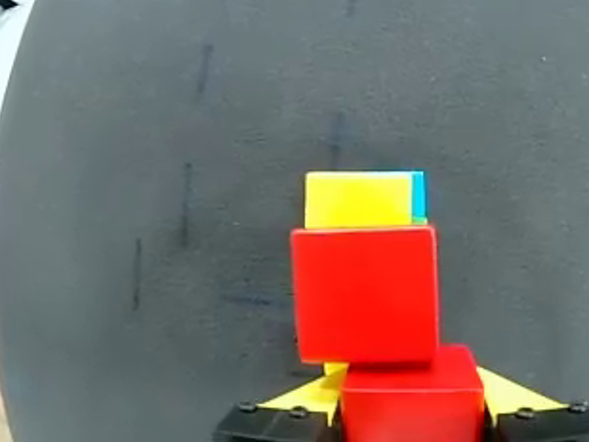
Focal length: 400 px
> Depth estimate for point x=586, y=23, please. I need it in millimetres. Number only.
172
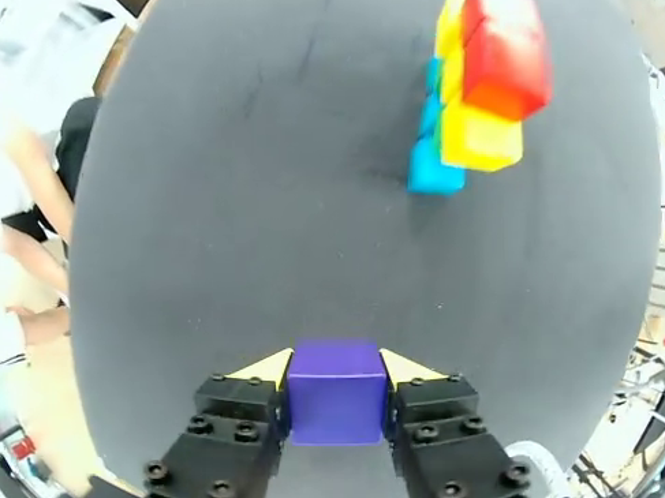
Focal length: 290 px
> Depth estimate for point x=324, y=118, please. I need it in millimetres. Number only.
196
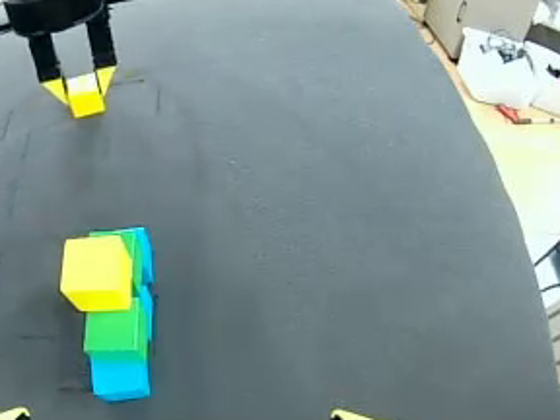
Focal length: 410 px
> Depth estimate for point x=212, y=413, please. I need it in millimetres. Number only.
232
